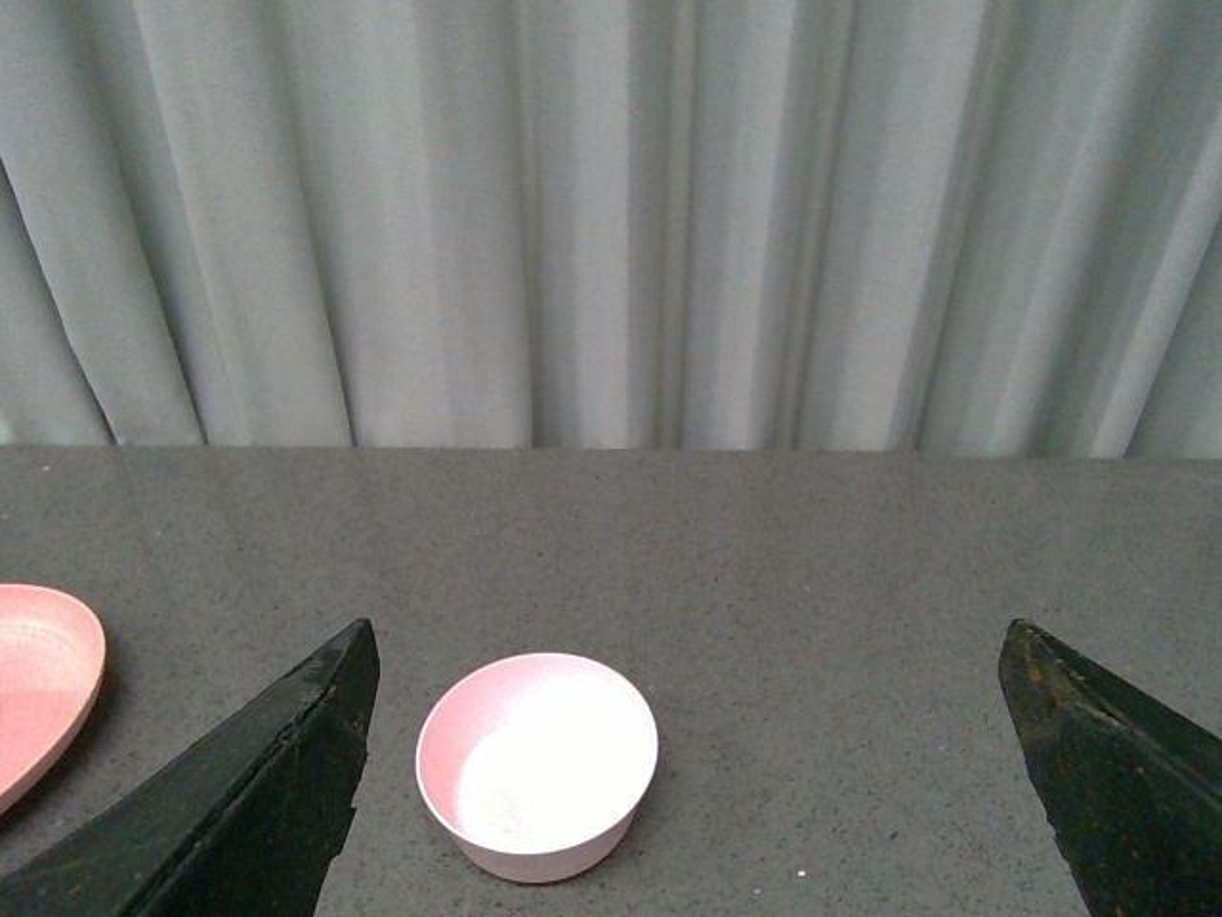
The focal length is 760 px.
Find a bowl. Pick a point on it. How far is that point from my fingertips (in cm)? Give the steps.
Where the fingertips would meet: at (671, 638), depth ≈ 10.0 cm
Bowl: at (537, 767), depth ≈ 42.7 cm
Ahead = object depth - fingertip depth = 42.7 - 10.0 = 32.7 cm
Right of the fingertips ≈ -5.0 cm
Down from the fingertips ≈ 14.6 cm
Distance = sqrt(ahead^2 + right^2 + down^2) = sqrt(32.7^2 + (-5.0)^2 + 14.6^2) = 36.2 cm
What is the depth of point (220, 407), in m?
0.734
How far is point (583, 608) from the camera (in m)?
0.544
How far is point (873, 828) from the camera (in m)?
0.395
